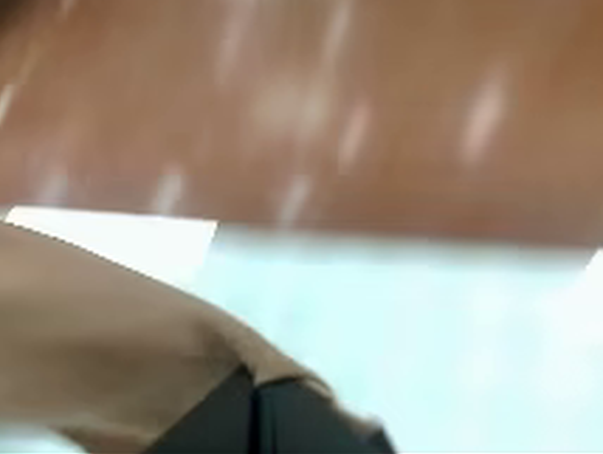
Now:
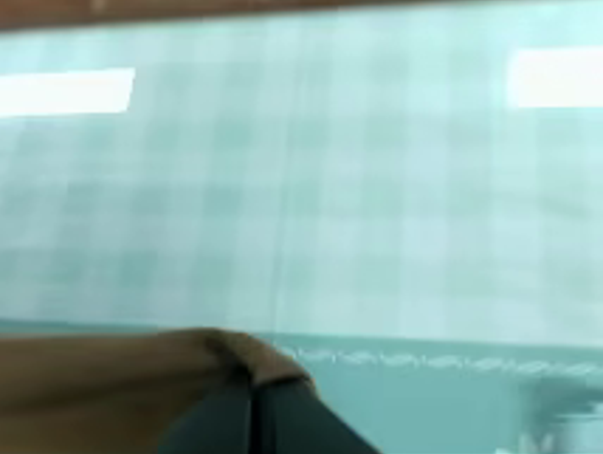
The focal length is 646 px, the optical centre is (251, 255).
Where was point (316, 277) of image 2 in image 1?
out of view
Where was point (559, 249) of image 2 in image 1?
out of view
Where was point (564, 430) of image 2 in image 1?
out of view
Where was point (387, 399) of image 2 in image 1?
out of view
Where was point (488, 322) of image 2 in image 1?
out of view
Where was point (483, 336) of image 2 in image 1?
out of view
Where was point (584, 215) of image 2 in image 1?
out of view
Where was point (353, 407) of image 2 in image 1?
out of view
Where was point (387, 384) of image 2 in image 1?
out of view
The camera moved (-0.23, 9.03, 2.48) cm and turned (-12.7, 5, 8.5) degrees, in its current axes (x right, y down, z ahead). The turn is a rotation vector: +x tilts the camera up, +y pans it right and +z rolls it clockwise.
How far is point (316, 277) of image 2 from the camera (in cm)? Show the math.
Same point in image 1: out of view, so can't triangulate
Depth by eye ≈ 60.8 cm
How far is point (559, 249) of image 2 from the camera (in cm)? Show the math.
Same point in image 1: out of view, so can't triangulate
Depth by eye ≈ 56.8 cm
